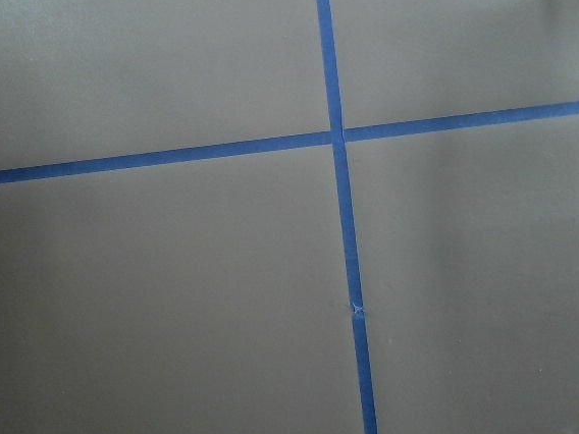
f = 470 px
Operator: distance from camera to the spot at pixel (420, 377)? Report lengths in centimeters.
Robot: 36.2 centimeters
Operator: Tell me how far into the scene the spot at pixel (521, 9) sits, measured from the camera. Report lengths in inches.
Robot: 13.8 inches
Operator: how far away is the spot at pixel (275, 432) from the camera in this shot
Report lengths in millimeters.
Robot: 367 millimeters
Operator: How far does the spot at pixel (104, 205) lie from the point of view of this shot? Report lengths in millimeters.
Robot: 365 millimeters
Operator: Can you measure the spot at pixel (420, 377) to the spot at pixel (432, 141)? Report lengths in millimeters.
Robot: 180 millimeters
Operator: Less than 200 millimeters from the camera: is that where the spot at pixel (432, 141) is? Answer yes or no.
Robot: no
